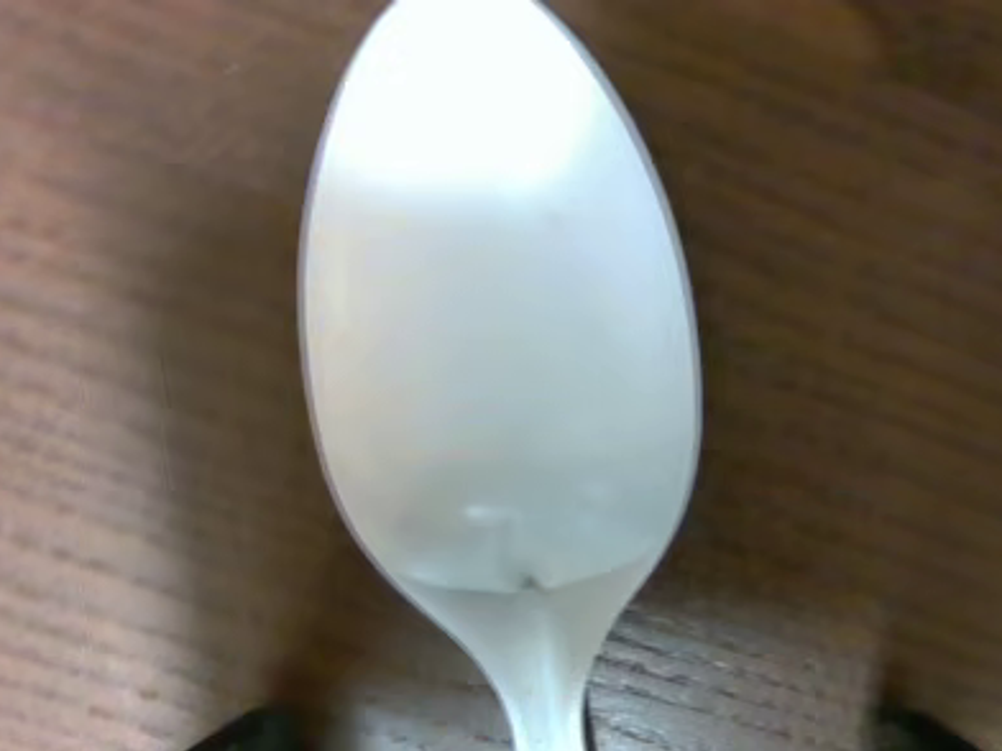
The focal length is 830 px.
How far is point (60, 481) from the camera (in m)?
0.086
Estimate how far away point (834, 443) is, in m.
0.085
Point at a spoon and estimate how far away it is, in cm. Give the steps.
Location: (499, 318)
Endpoints: (323, 459), (693, 459)
Size in pixels = 693 - 323 = 370 px
Physical size ≈ 3.7 cm
Distance = focal length · physical size / size in pixels = 830 · 3.7 / 370 = 8.3 cm
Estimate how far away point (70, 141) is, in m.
0.076
